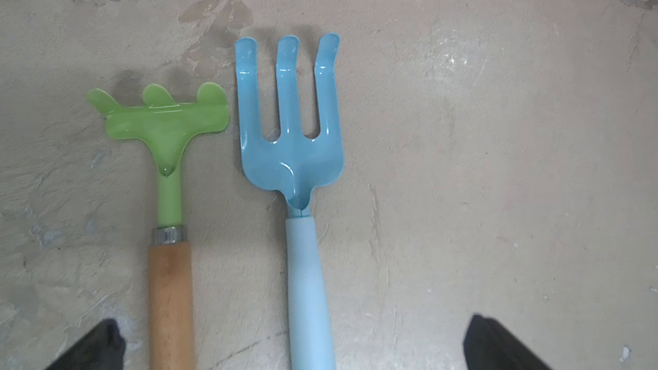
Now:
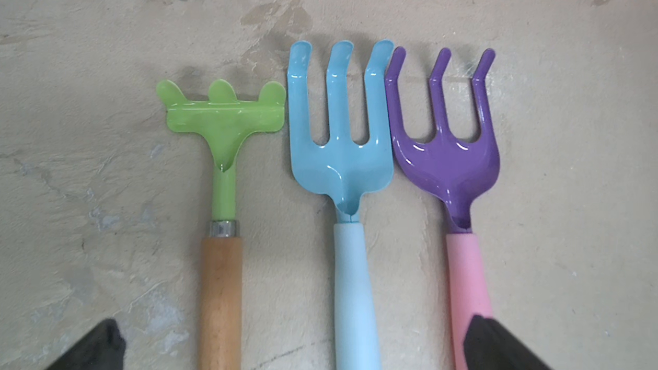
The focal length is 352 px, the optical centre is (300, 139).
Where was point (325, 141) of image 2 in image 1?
[277, 136]
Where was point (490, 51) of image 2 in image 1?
[431, 36]
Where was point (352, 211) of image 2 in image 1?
[303, 206]
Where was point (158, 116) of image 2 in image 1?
[96, 124]
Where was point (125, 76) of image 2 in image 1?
[58, 84]
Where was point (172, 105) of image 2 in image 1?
[109, 112]
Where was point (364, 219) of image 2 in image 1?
[314, 212]
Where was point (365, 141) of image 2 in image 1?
[316, 134]
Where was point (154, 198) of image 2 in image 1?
[97, 209]
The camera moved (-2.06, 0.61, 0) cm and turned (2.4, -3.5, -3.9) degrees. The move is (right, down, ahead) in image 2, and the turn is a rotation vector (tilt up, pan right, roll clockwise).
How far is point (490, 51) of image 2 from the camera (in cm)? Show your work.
In image 1: (431, 36)
Lens distortion: small, but non-square pixels can throw off triangulation
Estimated depth ≈ 23.8 cm
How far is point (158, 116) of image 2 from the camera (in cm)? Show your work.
In image 1: (96, 124)
Lens distortion: small
With the camera's turn undone = (96, 124) rotated by (-2.4, 3.5, 3.9) degrees = (125, 126)
Disparity in x = 125 − 158 = -33 px
Pixels from centre = 125 − 300 = -175 px
Depth = (focal length × move right − pixels from centre × move ahead) ÷ disparity = (352 × (-2.06) − (-175) × 0) ÷ (-33) = (-725.12 − 0) ÷ (-33) = -725.12 ÷ (-33) = 22.0 cm
